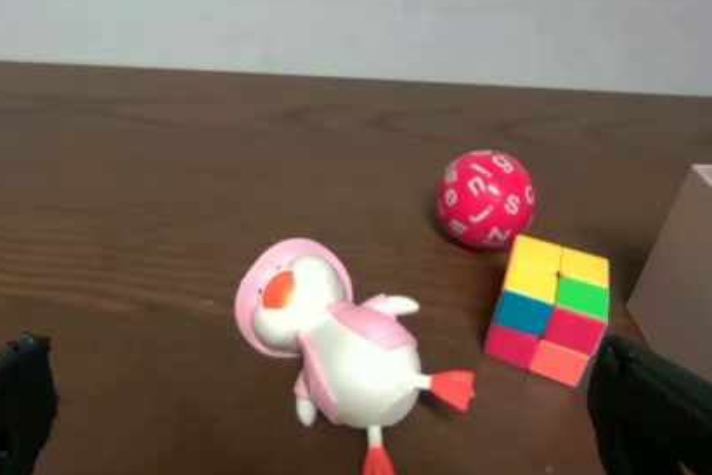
I need the distance from the fingertips to the red toy at pixel <485, 195>. (in mm) Digits only.
Answer: 271
Distance between end-effector fingertips and the colour cube at pixel <546, 330>? (in mm) Digits only.
Answer: 221
